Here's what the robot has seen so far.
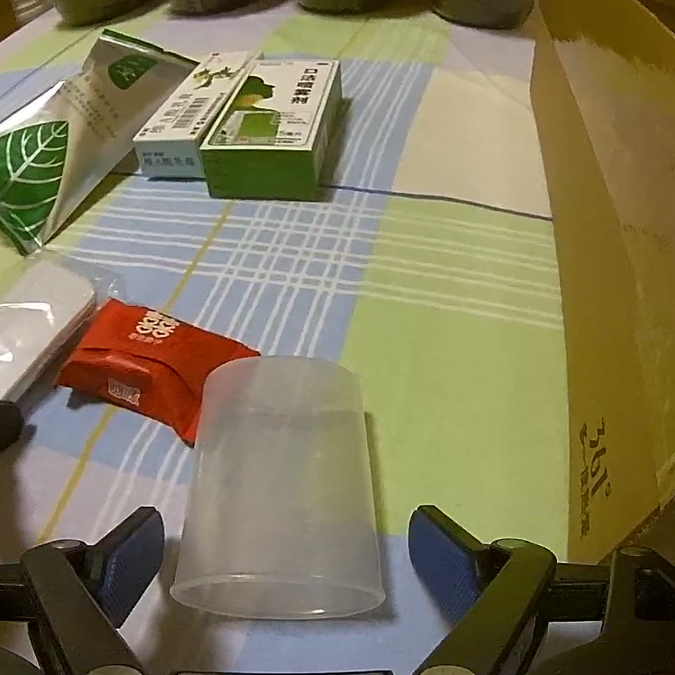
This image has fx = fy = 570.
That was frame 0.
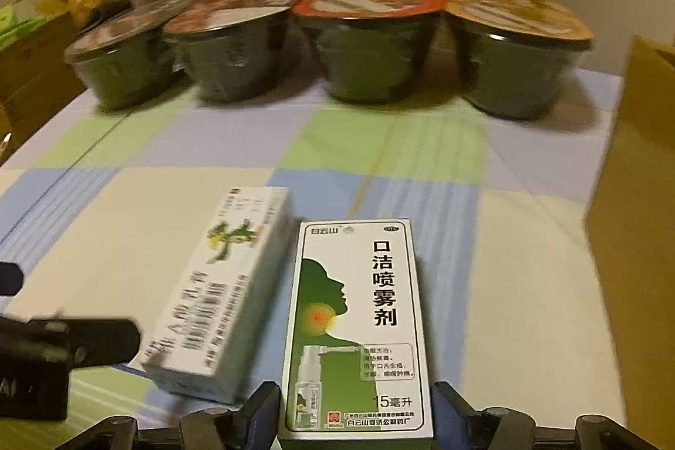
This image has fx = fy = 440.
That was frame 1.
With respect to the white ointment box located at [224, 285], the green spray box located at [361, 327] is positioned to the right in the frame.
